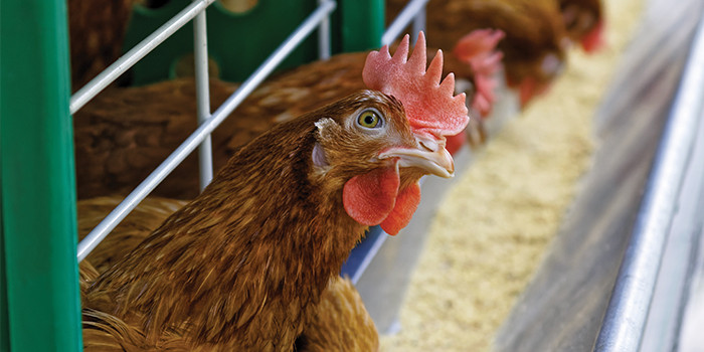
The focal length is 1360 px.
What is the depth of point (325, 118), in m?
0.666
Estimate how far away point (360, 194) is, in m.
0.669
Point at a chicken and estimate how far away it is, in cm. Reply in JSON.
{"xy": [170, 118], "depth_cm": 87.9}
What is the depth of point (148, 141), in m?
0.870
